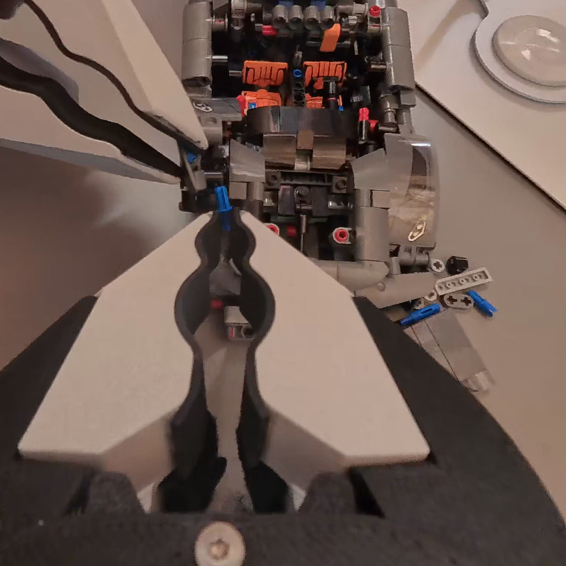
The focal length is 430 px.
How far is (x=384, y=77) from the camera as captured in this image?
0.223 meters

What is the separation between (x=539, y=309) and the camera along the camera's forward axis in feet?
0.815

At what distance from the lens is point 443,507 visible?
0.063m

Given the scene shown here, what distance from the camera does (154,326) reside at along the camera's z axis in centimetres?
8.4

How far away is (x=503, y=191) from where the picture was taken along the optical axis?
27.2cm

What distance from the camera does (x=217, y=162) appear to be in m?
0.186

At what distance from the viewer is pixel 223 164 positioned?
185mm

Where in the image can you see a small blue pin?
(222, 201)

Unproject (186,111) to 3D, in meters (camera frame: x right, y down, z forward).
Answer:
(-0.032, -0.055, 0.129)

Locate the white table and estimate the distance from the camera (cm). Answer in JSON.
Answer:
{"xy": [540, 407], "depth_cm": 23.0}

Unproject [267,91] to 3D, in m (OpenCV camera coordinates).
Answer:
(-0.011, -0.104, 0.224)

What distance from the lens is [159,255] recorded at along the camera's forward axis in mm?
104
